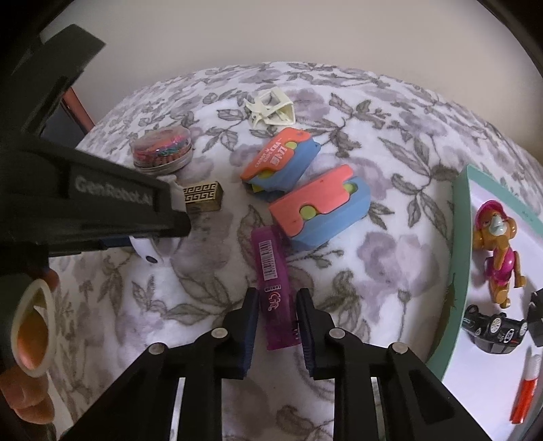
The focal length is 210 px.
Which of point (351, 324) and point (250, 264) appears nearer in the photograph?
point (351, 324)

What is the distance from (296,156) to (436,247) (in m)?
0.131

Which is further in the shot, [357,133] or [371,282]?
[357,133]

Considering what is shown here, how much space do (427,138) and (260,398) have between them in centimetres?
28.9

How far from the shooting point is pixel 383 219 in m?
0.141

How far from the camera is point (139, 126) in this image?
28.8cm

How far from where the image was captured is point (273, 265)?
129 mm

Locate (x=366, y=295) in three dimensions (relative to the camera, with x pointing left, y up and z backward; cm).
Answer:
(-5.8, -3.6, -12.1)

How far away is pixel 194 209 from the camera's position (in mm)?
165

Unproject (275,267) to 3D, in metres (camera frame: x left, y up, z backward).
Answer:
(0.000, -0.017, -0.128)

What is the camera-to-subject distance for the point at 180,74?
40.6cm

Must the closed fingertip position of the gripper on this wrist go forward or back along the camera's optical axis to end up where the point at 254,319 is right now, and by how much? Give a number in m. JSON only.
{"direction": "back", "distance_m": 0.035}

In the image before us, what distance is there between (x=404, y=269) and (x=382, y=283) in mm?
20

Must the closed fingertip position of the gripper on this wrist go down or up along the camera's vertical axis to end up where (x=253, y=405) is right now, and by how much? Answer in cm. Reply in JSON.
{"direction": "down", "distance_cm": 6.9}

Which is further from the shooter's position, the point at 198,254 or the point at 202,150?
the point at 202,150

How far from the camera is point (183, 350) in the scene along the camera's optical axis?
0.070 m

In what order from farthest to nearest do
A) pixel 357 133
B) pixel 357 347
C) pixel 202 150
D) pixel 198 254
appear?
pixel 202 150 > pixel 357 133 > pixel 198 254 > pixel 357 347

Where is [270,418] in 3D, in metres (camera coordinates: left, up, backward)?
(0.003, -0.113, -0.095)

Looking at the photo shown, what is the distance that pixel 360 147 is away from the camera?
17.4 cm

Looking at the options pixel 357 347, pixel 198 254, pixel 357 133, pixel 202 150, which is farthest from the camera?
pixel 202 150

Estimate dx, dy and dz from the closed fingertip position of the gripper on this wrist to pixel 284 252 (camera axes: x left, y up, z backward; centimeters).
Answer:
(-0.5, 2.8, -0.8)

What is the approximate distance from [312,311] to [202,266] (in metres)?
0.090

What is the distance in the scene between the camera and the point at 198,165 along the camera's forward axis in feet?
0.643

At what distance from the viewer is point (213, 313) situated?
0.131 metres

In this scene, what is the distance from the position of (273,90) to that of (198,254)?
0.196m

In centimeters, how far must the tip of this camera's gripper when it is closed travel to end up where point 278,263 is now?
2.1

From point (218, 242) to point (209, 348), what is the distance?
0.315ft
